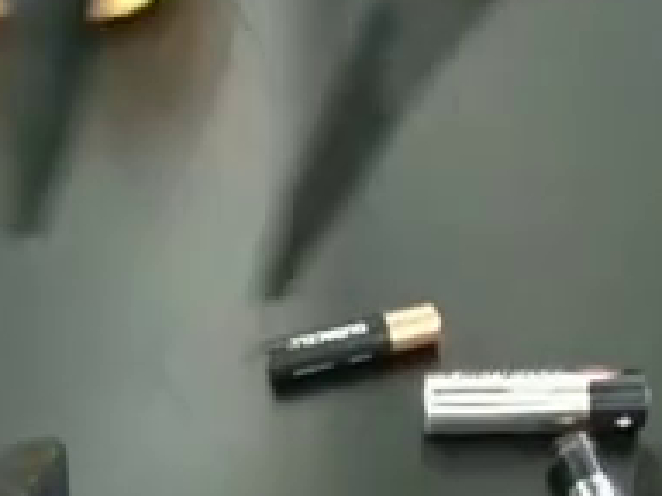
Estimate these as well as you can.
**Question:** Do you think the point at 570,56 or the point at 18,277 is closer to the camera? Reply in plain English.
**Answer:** the point at 18,277

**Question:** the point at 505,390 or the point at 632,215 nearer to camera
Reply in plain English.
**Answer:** Looks like the point at 505,390.

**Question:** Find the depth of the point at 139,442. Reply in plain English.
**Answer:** That's 26.9 centimetres.

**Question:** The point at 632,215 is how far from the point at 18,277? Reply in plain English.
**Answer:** It's about 17.5 centimetres.

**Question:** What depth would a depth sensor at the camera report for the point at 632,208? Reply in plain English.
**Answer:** About 32.7 centimetres from the camera.

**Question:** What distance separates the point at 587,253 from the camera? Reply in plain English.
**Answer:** I'd estimate 31.4 centimetres.

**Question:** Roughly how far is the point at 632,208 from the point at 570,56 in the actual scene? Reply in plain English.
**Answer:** Looks like 7.7 centimetres.

